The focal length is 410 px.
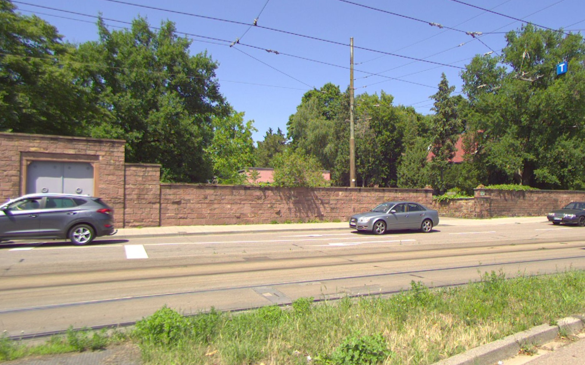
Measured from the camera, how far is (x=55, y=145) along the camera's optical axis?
18285mm

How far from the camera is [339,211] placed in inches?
908

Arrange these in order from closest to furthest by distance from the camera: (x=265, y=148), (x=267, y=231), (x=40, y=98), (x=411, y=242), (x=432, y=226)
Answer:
(x=411, y=242) → (x=267, y=231) → (x=432, y=226) → (x=40, y=98) → (x=265, y=148)

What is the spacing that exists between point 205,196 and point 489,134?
36.1 metres

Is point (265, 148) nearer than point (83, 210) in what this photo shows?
No

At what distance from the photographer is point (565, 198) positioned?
1221 inches

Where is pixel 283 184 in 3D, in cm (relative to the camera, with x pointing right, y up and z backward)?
(-43, -9, -2189)

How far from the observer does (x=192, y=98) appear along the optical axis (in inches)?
1458

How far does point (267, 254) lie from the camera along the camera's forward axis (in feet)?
36.4

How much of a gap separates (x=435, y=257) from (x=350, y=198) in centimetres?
1345

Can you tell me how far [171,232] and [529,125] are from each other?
44.5 m

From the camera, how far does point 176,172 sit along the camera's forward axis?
35.0 m

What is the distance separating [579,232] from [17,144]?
23.7m

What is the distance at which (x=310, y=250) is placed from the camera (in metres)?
11.8

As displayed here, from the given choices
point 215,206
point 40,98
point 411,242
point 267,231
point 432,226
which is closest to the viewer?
point 411,242

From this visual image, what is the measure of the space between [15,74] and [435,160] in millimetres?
29367

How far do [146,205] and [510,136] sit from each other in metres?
35.7

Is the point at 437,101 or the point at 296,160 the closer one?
the point at 296,160

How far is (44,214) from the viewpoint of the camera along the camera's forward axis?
13.3 m

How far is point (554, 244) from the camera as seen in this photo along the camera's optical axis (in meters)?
12.2

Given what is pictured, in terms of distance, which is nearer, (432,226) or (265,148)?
(432,226)

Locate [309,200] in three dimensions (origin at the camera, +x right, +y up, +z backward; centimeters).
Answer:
(95, -98, -2247)

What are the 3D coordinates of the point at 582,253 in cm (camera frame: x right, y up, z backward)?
(774, -183, -1016)
